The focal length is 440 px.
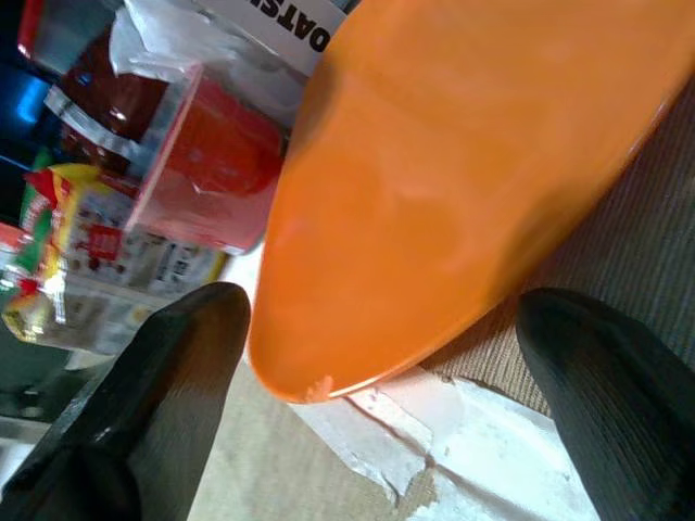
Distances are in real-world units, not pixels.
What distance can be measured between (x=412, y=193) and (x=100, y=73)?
1.011 feet

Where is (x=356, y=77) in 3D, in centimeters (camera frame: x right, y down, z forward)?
(0.4, -10.3, 24.9)

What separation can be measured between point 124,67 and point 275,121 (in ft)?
0.34

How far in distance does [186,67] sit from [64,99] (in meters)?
0.15

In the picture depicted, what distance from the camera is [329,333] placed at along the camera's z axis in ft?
0.56

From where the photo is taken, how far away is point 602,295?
0.317 feet

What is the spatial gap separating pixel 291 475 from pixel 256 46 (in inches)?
9.60

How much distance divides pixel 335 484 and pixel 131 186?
12.15 inches

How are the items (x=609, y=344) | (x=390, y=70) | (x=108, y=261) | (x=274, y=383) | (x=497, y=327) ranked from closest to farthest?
1. (x=609, y=344)
2. (x=497, y=327)
3. (x=274, y=383)
4. (x=390, y=70)
5. (x=108, y=261)

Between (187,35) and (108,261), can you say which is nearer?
(187,35)

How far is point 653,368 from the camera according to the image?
0.06m

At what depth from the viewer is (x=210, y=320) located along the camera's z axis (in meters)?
0.08

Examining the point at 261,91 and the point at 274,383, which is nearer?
the point at 274,383

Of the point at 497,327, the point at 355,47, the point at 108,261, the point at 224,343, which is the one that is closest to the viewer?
the point at 224,343

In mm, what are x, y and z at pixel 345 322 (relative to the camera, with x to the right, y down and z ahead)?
(-2, 24, 169)

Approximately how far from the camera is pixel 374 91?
0.747ft

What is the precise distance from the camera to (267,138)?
30.2 centimetres

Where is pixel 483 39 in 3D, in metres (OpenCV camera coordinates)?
(0.050, -0.083, 0.165)

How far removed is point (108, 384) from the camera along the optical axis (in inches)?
2.54

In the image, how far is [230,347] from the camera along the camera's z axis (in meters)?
0.10

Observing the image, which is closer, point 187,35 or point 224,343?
point 224,343

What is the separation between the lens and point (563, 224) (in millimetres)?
99

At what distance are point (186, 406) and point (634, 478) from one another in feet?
0.22
